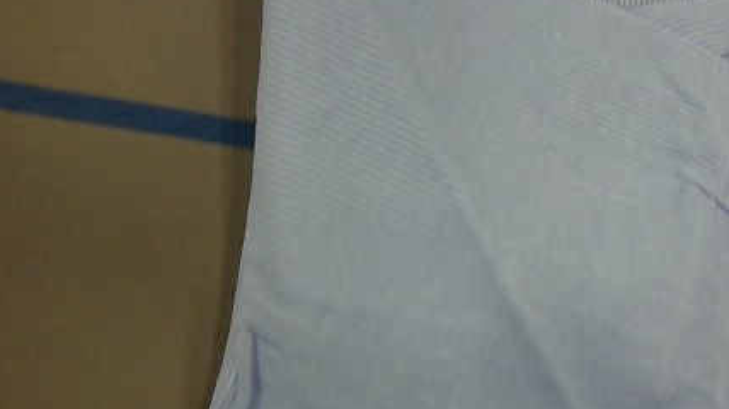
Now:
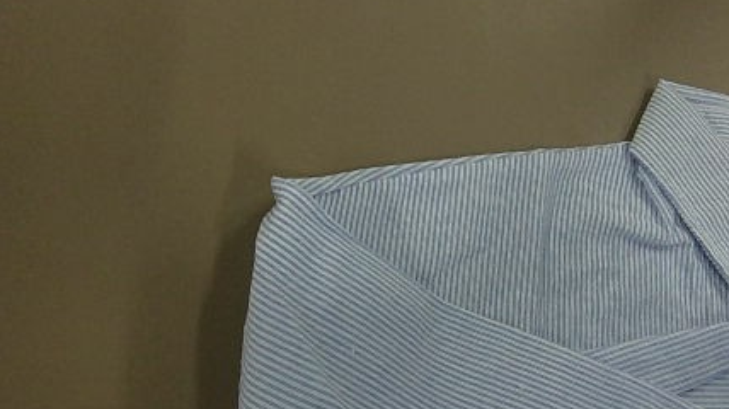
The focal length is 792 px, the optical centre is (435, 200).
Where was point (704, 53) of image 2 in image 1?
out of view
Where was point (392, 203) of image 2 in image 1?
out of view
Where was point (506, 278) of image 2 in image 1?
out of view
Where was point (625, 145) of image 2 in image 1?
out of view
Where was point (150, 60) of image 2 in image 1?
out of view
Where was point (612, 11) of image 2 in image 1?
out of view
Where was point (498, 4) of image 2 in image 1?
out of view
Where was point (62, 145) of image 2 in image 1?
out of view
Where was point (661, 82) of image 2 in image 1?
out of view
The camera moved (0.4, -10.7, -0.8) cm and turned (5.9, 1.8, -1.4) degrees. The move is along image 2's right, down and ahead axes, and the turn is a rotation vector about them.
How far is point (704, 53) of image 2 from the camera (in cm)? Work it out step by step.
Match in image 1: out of view, so can't triangulate
Depth ≈ 39.9 cm
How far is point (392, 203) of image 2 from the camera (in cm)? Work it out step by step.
Match in image 1: out of view, so can't triangulate
Depth ≈ 33.6 cm
